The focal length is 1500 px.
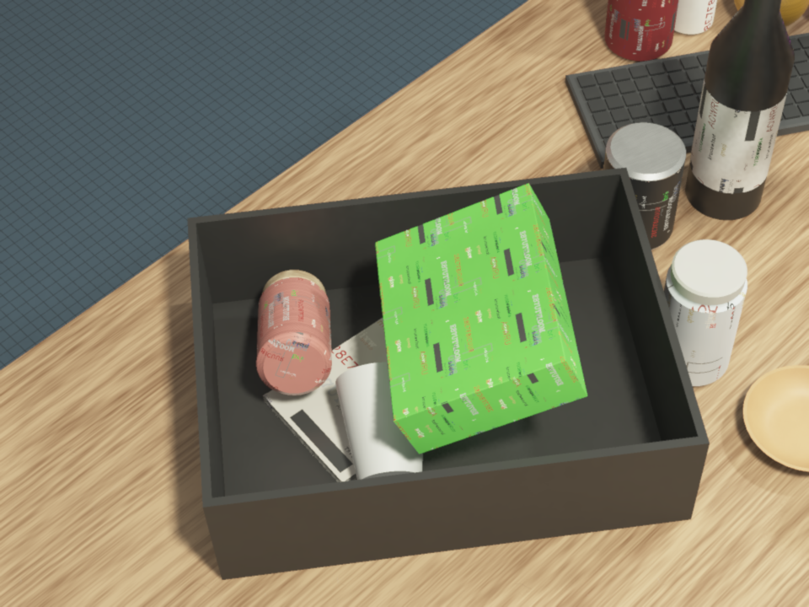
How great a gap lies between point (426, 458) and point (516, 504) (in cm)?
12.6

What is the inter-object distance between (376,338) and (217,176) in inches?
53.06

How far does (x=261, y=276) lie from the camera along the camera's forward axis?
1410 mm

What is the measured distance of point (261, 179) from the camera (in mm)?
2667

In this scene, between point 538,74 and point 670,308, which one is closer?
point 670,308

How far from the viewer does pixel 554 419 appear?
1.341 meters

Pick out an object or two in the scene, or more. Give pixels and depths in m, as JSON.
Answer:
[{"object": "jar", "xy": [706, 305], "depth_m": 1.269}, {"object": "box", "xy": [476, 321], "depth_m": 1.216}]

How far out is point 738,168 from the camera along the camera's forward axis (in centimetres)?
142.3

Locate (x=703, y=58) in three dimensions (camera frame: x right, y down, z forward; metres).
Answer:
(0.318, -0.261, 1.600)

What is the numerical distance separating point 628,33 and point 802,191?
0.832 feet

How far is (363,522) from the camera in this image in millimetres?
1210

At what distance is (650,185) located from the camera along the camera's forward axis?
1.380 m

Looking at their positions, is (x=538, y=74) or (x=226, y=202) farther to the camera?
(x=226, y=202)

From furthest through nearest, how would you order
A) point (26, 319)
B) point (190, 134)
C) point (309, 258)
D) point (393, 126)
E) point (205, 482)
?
point (190, 134) > point (26, 319) > point (393, 126) > point (309, 258) > point (205, 482)

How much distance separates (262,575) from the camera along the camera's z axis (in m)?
1.257

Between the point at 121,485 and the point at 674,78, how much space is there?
715 millimetres

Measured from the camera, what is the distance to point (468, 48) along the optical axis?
1.645 metres

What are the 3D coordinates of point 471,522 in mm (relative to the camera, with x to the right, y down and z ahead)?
(55, 180, 1233)
